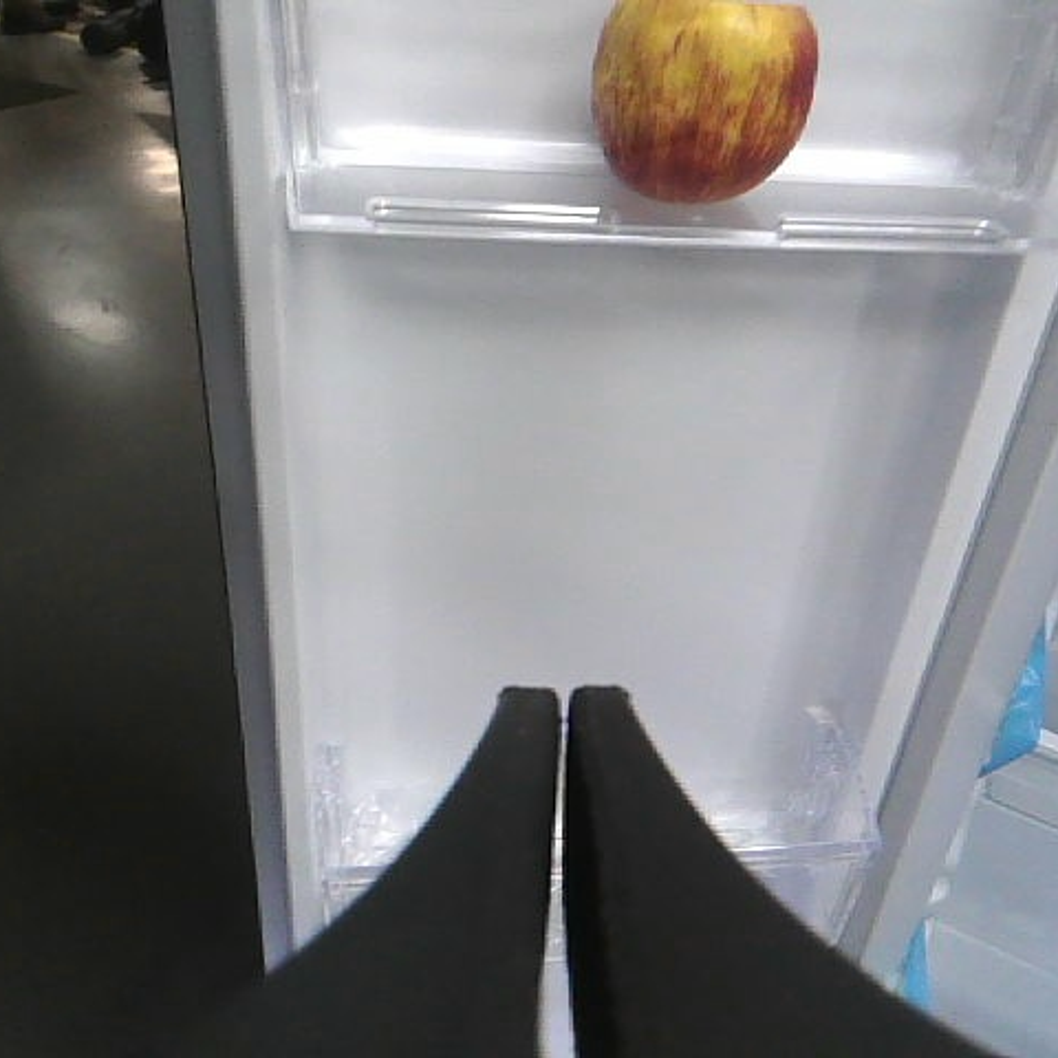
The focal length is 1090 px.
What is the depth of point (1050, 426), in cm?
43.4
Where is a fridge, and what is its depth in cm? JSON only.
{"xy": [752, 461], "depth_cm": 49.9}
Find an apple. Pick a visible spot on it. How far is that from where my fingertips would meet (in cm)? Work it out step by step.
Where the fingertips would meet: pixel (564, 769), depth: about 12.0 cm
Apple: pixel (704, 82), depth: about 32.4 cm
Ahead = object depth - fingertip depth = 32.4 - 12.0 = 20.4 cm
Right of the fingertips: about 4.2 cm
Down from the fingertips: about -15.3 cm
Straight-line distance = sqrt(ahead^2 + right^2 + down^2) = sqrt(20.4^2 + 4.2^2 + (-15.3)^2) = 25.8 cm
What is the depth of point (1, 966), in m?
1.143
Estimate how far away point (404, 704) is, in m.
0.543
